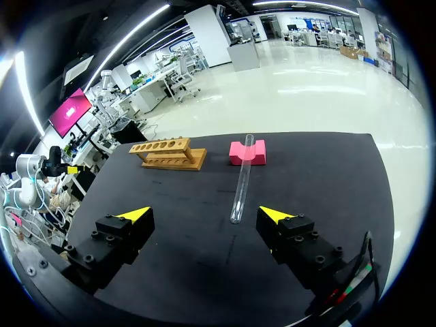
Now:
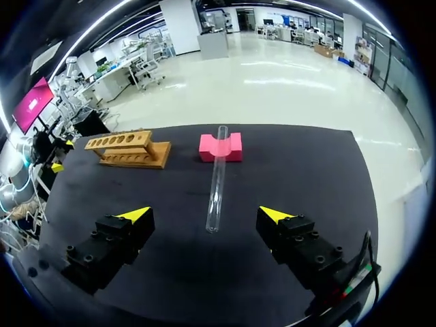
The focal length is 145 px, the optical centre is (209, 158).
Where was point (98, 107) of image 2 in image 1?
[136, 118]
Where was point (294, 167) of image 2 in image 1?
[312, 170]
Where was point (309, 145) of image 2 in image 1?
[328, 149]
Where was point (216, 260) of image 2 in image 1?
[235, 248]
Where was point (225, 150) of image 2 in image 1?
[251, 155]
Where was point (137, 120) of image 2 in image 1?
[175, 131]
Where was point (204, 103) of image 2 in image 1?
[239, 115]
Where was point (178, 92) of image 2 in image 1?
[214, 104]
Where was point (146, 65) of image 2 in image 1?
[180, 78]
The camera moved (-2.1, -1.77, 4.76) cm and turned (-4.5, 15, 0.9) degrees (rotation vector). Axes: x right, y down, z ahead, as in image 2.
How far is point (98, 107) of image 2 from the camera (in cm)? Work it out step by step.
Same point in image 1: (136, 118)
Lens distortion: too large to triangulate
Depth ≈ 282.2 cm
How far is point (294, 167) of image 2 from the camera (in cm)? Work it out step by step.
Same point in image 1: (312, 170)
Lens distortion: too large to triangulate
Depth ≈ 24.7 cm
